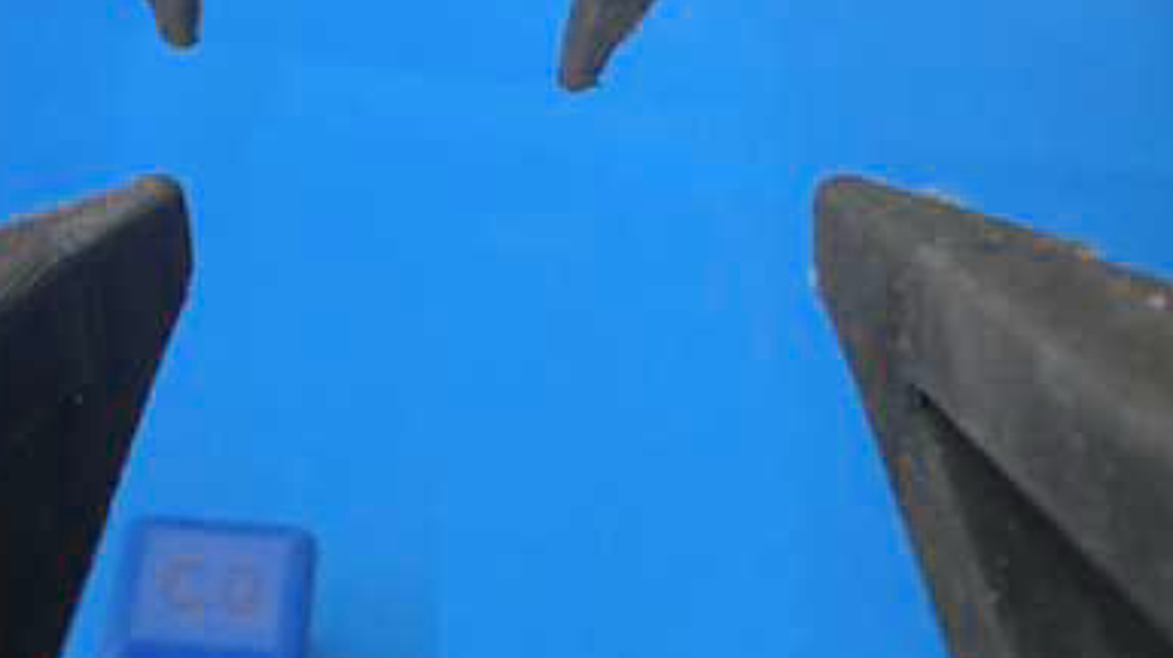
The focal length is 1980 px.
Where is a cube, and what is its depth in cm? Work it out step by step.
Location: (211, 616)
Edges: (109, 642), (304, 657)
Size in pixels = √((304 - 109)² + (657 - 642)²) = 196 px
Physical size ≈ 3.8 cm
Distance from the camera = focal length · physical size / size in pixels = 1980 · 3.8 / 196 = 38.4 cm
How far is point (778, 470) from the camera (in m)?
0.499
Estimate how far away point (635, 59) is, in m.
0.612
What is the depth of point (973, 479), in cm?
13.8
